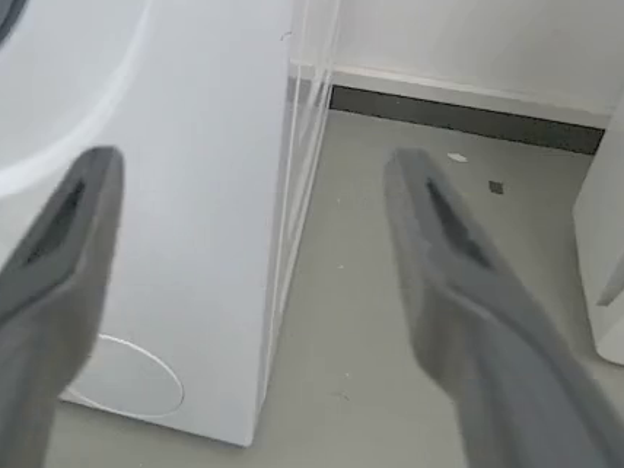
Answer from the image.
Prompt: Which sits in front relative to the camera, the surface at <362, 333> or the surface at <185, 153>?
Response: The surface at <185, 153>

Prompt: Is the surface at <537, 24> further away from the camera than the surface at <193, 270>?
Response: Yes

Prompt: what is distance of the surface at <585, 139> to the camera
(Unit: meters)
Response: Around 0.938 m

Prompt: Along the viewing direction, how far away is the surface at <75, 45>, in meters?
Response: Around 0.374 m

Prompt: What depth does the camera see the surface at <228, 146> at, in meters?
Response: Around 0.382 m

